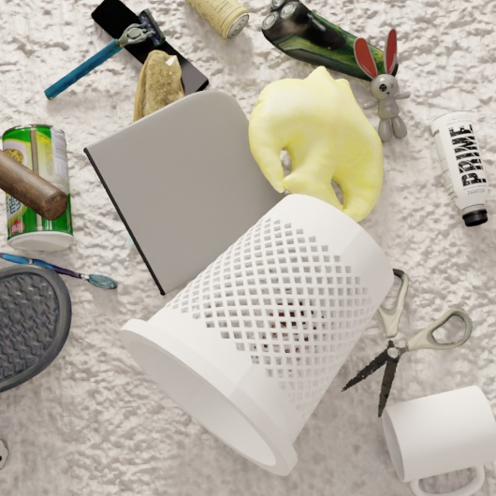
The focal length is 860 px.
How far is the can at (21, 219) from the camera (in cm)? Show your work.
Opposite edges: (33, 124), (41, 251)
True size ≈ 13.1 cm
Size in pixels = √((41 − 33)² + (251 − 124)²) = 127 px
Distance = focal length × true size ÷ size in pixels = 860 × 13.1 ÷ 127 = 88.7 cm
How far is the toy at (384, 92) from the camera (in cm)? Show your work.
Opposite edges: (364, 38), (384, 142)
True size ≈ 10.9 cm
Size in pixels = √((384 − 364)² + (142 − 38)²) = 106 px
Distance = focal length × true size ÷ size in pixels = 860 × 10.9 ÷ 106 = 88.4 cm
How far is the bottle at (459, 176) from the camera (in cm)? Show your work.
Opposite edges: (450, 113), (473, 226)
True size ≈ 11.8 cm
Size in pixels = √((473 − 450)² + (226 − 113)²) = 115 px
Distance = focal length × true size ÷ size in pixels = 860 × 11.8 ÷ 115 = 88.2 cm
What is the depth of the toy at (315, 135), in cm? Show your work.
Opposite edges: (322, 66), (322, 201)
True size ≈ 13.4 cm
Size in pixels = 201 − 66 = 135 px
Distance = focal length × true size ÷ size in pixels = 860 × 13.4 ÷ 135 = 85.4 cm
